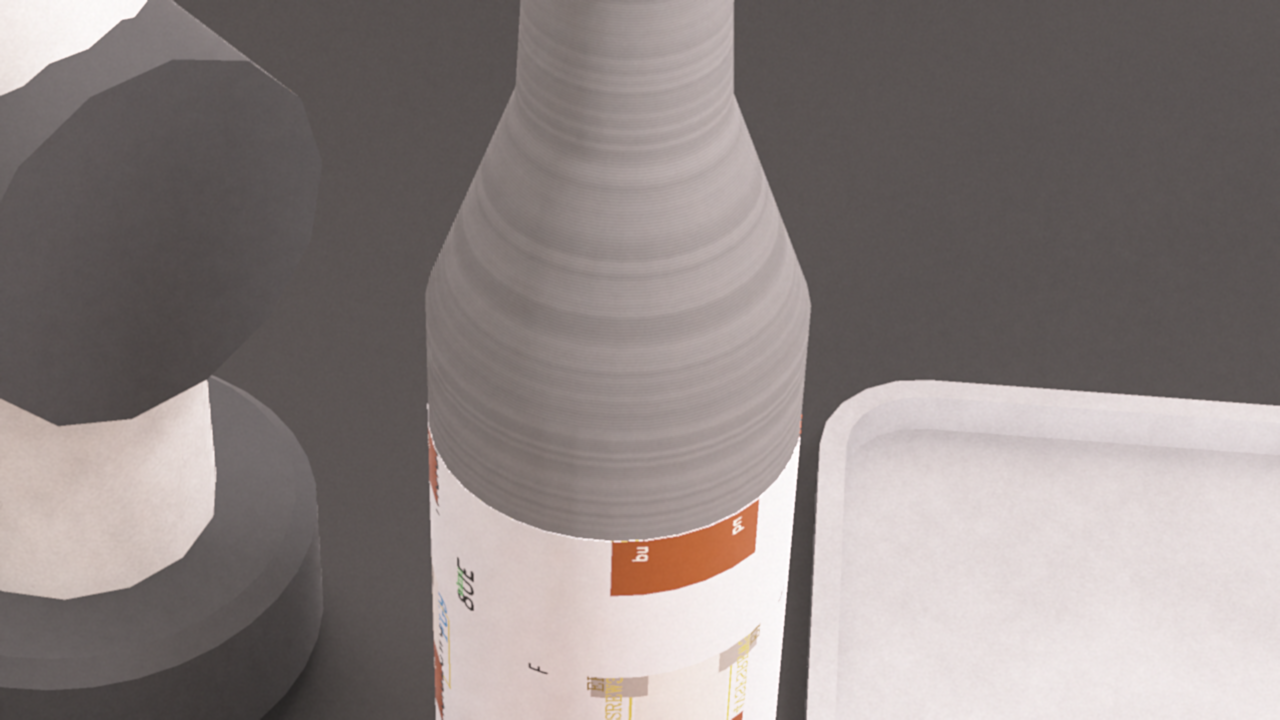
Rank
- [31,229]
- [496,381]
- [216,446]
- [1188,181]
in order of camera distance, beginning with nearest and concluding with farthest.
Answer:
[496,381]
[31,229]
[216,446]
[1188,181]

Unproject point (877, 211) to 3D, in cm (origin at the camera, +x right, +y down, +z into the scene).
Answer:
(5.7, -3.6, 69.1)

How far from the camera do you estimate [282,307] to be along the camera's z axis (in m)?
0.658

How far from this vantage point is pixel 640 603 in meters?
0.451

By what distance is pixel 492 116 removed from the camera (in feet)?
2.348

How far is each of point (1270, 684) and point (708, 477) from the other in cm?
18.5

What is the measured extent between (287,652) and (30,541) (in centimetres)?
5.7

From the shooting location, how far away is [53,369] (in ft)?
1.578

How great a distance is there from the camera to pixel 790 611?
591mm

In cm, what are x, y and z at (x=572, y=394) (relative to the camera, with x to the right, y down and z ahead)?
(-1.0, 0.5, 42.5)

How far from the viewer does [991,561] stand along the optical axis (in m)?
0.599

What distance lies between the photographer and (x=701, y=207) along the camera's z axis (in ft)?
1.371

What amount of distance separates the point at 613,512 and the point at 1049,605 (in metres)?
0.178

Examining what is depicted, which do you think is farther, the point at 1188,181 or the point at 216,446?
the point at 1188,181

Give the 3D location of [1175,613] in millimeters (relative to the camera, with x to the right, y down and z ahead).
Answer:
(109, 52, 589)

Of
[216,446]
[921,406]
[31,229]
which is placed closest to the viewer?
[31,229]

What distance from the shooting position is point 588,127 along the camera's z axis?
1.341 ft

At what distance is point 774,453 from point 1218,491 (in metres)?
0.198

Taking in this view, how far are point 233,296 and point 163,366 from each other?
1.7cm

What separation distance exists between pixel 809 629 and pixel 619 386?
0.563ft

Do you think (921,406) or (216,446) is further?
(921,406)

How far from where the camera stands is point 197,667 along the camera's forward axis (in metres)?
0.537

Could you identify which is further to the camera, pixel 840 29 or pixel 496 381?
pixel 840 29
